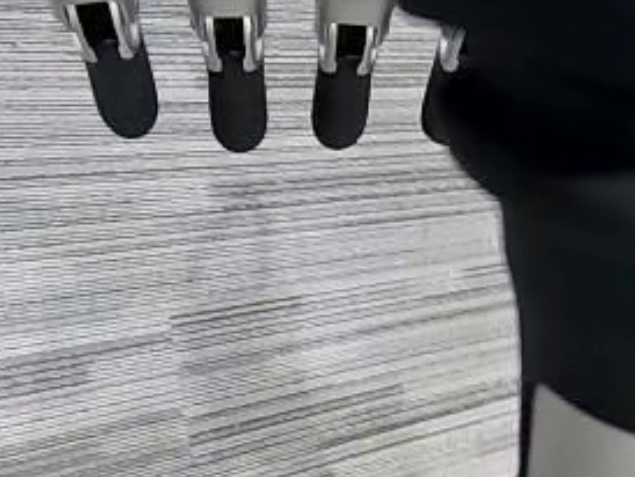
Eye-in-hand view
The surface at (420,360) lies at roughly 76 cm from the camera.
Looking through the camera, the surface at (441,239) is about 80 cm away.
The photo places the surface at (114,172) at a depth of 65 cm.
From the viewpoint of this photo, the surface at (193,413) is 64 cm away.
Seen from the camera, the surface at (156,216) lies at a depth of 66 cm.
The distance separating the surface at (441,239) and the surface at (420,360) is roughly 14 cm.
